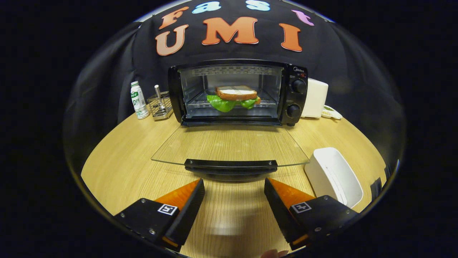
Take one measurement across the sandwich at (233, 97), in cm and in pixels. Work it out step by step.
True span: about 11.3 cm
Opposite edges: (208, 101), (257, 95)
Span in pixels = sqrt((257 - 208)^2 + (101 - 95)^2) = 49 px
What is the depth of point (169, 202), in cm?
8.0
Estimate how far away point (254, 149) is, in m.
0.23
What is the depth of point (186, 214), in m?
0.07
